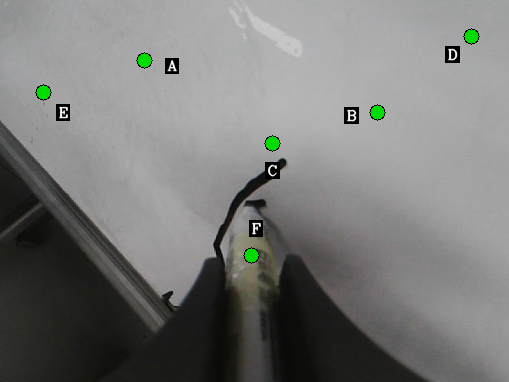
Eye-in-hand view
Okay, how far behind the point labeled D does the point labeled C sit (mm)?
The depth gap between the point labeled D and the farther point labeled C is 47 mm.
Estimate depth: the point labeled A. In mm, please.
Measured from the camera, the point labeled A is 212 mm away.
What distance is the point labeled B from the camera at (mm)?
The point labeled B lies at roughly 151 mm from the camera.
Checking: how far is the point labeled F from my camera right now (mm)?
In camera coordinates, the point labeled F has a depth of 108 mm.
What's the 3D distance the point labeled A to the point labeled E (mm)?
The real-world distance between the point labeled A and the point labeled E is approximately 99 mm.
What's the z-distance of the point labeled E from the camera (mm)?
From where the picture was taken, the point labeled E is about 269 mm away.
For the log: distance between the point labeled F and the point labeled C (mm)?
The direct distance between the point labeled F and the point labeled C works out to 80 mm.
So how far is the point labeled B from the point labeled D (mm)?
Measured point to point, the point labeled B and the point labeled D are 38 mm apart.
